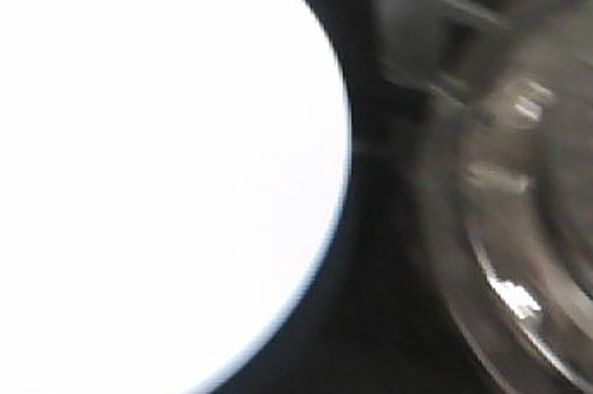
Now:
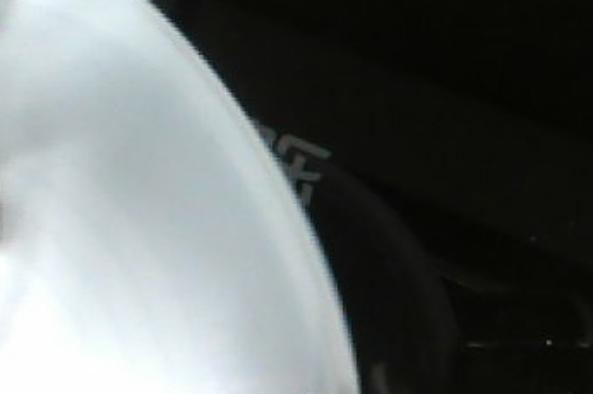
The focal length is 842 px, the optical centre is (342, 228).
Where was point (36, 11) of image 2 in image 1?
out of view
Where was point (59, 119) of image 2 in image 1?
out of view
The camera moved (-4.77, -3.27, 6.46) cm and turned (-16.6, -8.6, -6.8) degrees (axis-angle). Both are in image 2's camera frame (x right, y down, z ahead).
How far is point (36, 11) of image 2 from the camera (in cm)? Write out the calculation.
Match in image 1: out of view, so can't triangulate
Depth by eye ≈ 14.4 cm
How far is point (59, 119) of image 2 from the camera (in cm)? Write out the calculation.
Match in image 1: out of view, so can't triangulate
Depth by eye ≈ 15.2 cm
